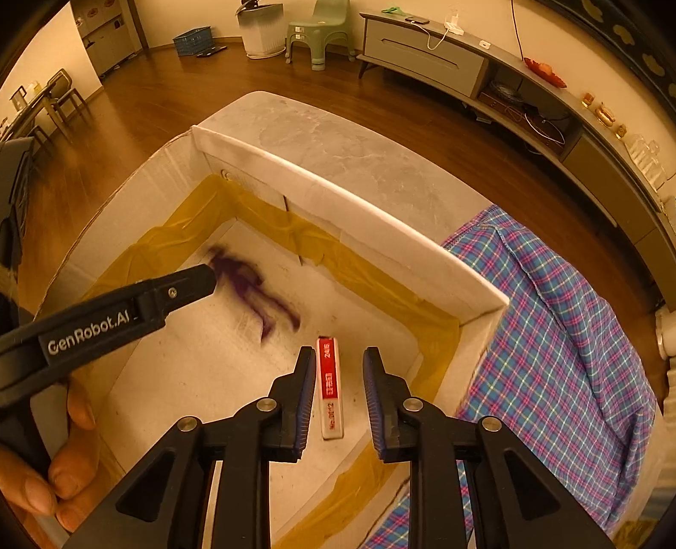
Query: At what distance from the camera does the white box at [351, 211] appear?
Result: That's 117 millimeters.
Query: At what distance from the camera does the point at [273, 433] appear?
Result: That's 66 millimeters.
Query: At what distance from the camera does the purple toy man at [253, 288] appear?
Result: That's 220 millimeters.
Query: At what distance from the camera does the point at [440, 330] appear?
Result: That's 150 millimeters.
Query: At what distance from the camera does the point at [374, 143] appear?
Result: That's 303 millimeters.
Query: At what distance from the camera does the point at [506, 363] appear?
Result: That's 197 millimeters.
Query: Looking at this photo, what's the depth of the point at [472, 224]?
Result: 255 millimeters.
